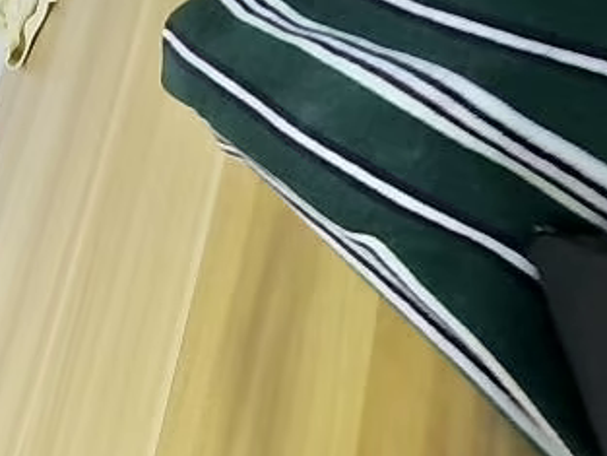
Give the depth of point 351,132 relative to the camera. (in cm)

14.0 cm

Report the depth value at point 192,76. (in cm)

19.0 cm

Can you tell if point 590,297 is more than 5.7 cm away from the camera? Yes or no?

Yes

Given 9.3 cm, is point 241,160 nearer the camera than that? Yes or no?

No

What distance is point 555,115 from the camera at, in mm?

110 mm

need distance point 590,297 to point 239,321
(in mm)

105 mm

